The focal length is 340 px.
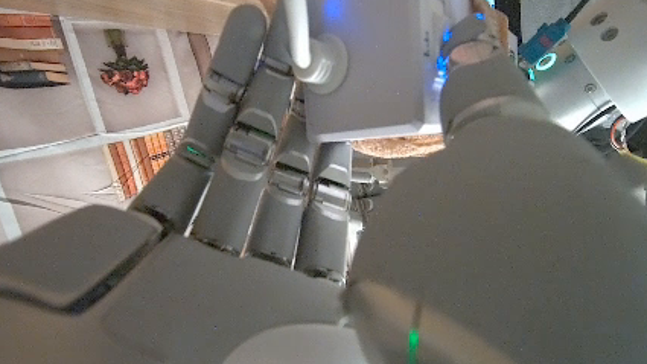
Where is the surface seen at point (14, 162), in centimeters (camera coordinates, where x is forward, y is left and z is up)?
(48.7, 48.0, 2.8)

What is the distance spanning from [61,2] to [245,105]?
591mm

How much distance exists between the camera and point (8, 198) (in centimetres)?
48.1

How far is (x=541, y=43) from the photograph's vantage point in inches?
8.80

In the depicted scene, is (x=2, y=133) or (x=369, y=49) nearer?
(x=369, y=49)

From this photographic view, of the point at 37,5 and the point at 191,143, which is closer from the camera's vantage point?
the point at 191,143

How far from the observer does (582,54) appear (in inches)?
8.54

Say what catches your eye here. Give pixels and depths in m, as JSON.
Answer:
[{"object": "white block", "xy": [390, 40], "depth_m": 0.106}]

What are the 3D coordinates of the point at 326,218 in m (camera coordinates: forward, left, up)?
(0.130, -0.001, -0.013)

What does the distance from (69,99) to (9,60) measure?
0.298ft

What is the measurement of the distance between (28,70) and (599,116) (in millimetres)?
708

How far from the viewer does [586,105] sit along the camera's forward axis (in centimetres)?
22.7

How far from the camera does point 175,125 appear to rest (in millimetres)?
721

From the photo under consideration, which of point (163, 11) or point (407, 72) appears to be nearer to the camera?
point (407, 72)

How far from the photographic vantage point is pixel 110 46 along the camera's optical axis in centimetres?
60.8

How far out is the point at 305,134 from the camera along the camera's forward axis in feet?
0.422

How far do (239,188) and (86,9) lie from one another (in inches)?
24.81

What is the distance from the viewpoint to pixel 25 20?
0.501 metres
